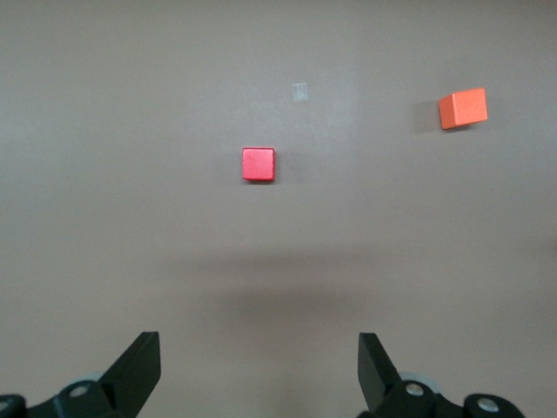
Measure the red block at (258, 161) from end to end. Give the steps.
Actual span ≈ 4.9 cm
Edge pixels: (258, 148), (258, 180)
Span in pixels = 180 - 148 = 32 px
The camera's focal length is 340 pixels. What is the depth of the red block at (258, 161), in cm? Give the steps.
Distance from the camera = focal length · actual span / span in pixels = 340 · 4.9 / 32 = 52.1 cm
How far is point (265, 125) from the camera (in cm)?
56.0
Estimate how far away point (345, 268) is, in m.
0.587
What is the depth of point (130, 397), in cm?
12.2
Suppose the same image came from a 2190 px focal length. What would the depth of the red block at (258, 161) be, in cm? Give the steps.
Distance from the camera = focal length · actual span / span in pixels = 2190 · 4.9 / 32 = 335.3 cm
